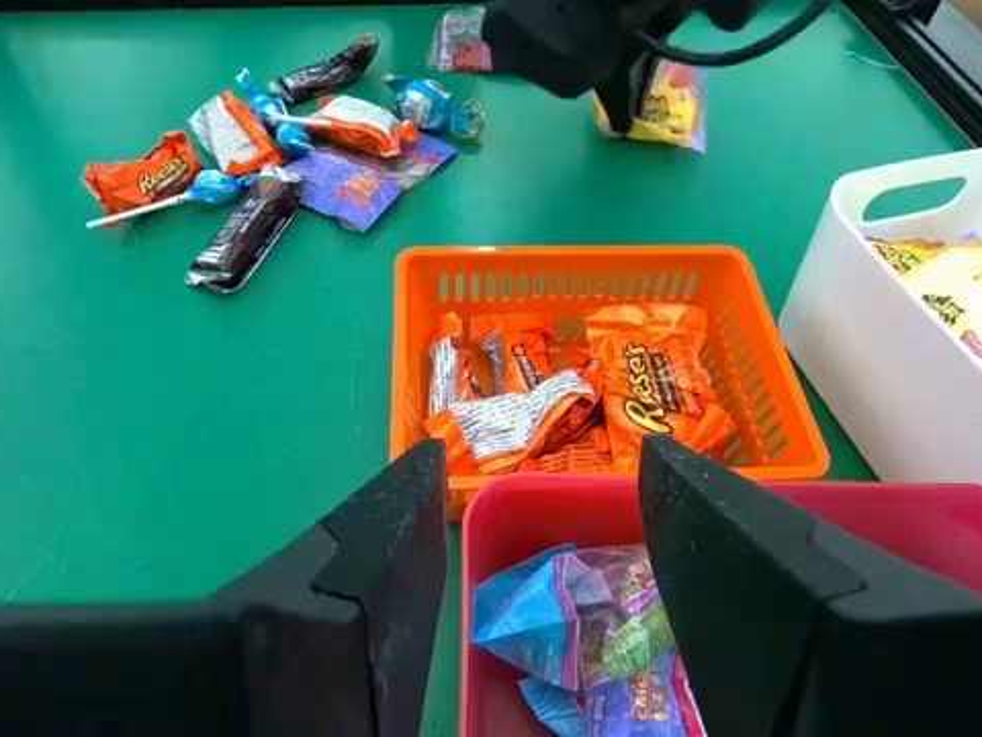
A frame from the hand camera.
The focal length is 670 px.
**Advance the TCP 400mm along its approach direction: would it remain short of the orange bin at [481, 279]? Answer in JSON.**
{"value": false}

**Should the jaws be shifted right to match up with the white stick at [166, 203]? Answer in JSON.**
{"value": false}

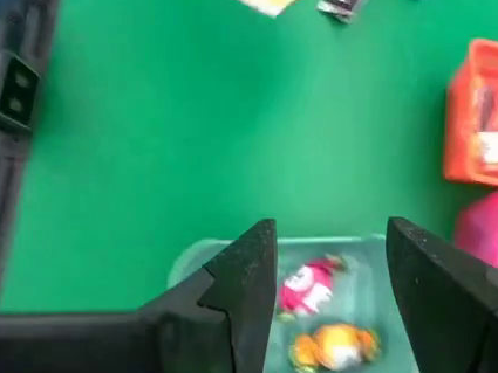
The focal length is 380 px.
**Advance the TCP 80mm along its approach direction: would it remain short of the teal bin at [361, 305]? Answer in JSON.**
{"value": true}

**Should the jaws be shifted right to match up with the dark brown candy bar at [340, 4]? Answer in JSON.**
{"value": true}

